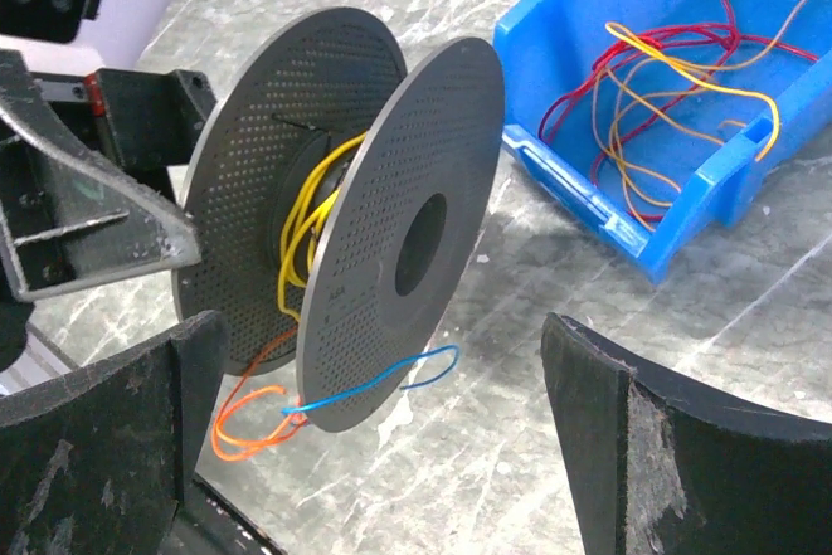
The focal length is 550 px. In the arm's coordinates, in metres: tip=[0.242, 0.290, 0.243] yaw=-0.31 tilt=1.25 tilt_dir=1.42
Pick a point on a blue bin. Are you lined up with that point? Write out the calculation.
Blue bin: at (691, 205)
Where the gripper would land if lowered straight down: (549, 401)
Gap right in the picture ≈ 0.091 m
Gap up in the picture ≈ 0.076 m
Picture right, in the arm's axes = (cos(yaw), sin(yaw)) = (cos(-0.31), sin(-0.31)) = (0.952, -0.305)
Picture up, in the arm's axes = (-sin(yaw), cos(yaw)) = (0.305, 0.952)
Move = gap right × picture right + gap up × picture up = 0.091 × (0.952, -0.305) + 0.076 × (0.305, 0.952) = (0.110, 0.045) m
Target = tip + move = (0.242, 0.290) + (0.110, 0.045) = (0.352, 0.335) m
Distance to move = √(0.110² + 0.045²) = 0.119 m
Lined up (within 0.02 m)? 0.119 ≥ 0.02, so no
